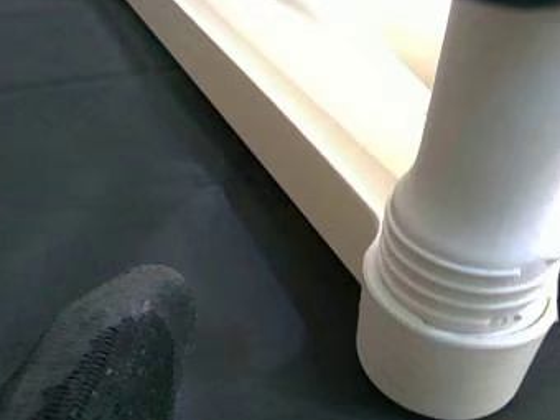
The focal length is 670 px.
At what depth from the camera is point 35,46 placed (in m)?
0.364

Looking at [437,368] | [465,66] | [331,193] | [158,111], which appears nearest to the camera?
[465,66]

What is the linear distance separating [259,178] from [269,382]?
0.105m

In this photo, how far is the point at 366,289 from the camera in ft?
0.580

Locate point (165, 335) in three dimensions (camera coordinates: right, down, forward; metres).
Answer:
(-0.014, 0.015, 0.083)

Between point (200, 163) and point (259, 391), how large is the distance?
0.119m

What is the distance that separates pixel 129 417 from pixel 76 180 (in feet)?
0.680

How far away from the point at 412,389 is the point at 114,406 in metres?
0.123

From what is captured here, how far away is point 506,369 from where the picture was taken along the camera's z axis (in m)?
0.167

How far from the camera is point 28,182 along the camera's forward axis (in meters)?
0.265

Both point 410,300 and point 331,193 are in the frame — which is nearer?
point 410,300

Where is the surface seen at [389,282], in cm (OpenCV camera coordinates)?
(2.8, 1.9, 17.0)

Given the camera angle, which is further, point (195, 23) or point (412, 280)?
point (195, 23)

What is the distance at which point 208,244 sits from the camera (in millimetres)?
240

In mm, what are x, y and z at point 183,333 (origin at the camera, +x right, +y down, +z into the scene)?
(-13, 17, 93)

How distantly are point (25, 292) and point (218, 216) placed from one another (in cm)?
7.2

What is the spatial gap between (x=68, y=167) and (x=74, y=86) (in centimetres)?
7.1

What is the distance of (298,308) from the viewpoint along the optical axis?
0.709 ft

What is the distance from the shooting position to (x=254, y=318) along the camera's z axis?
0.212 meters

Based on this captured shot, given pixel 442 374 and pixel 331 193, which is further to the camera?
pixel 331 193

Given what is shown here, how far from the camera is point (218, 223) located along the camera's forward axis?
25.0 centimetres

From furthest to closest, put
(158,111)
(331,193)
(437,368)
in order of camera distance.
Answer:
(158,111)
(331,193)
(437,368)

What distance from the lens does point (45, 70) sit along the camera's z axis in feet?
1.121
